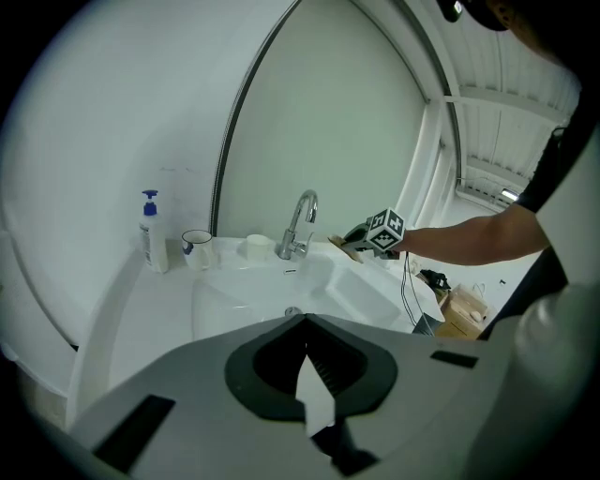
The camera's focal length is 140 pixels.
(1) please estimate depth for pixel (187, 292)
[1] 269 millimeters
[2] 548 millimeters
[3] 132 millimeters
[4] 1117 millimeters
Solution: 1
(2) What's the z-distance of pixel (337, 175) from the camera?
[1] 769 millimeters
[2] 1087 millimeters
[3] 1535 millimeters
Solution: 1
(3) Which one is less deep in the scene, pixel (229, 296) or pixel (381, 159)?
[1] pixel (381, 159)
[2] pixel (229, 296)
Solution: 2
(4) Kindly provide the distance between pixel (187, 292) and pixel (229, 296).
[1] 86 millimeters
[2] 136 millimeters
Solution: 2
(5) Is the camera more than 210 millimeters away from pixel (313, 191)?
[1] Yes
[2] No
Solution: 1
